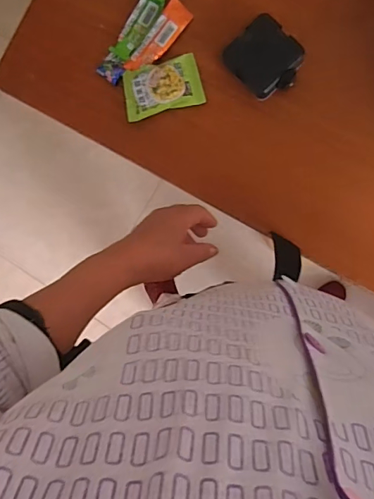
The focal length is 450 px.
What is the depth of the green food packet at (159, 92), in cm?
54.5
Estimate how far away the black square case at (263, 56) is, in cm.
52.6
